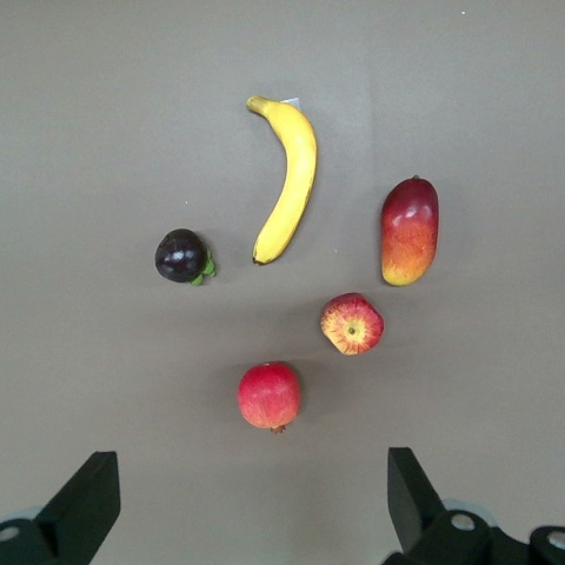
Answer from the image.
So that the arms' paths don't cross, which object should the left-hand arm in the image handle, the red-and-yellow mango-like fruit at (411, 205) or the banana? Answer in JSON. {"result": "the banana"}
Seen from the camera, which direction should I sweep my arm to get from the red-and-yellow mango-like fruit at (411, 205) over to the dark round fruit at (183, 252): left or right? Answer in JSON. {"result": "left"}
If you stuck a marker halfway between the apple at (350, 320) and the dark round fruit at (183, 252), which side of the marker would the apple be on, left or right? Answer in JSON. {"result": "right"}
